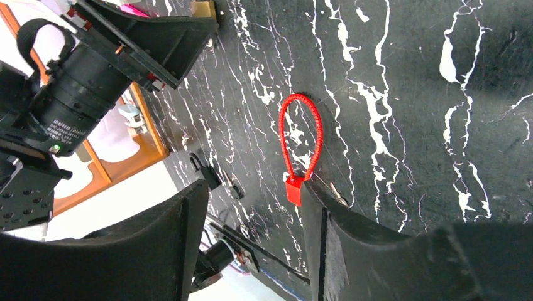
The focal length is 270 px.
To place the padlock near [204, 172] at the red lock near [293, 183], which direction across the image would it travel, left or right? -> right
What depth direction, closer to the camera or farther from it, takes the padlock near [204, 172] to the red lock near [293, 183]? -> closer
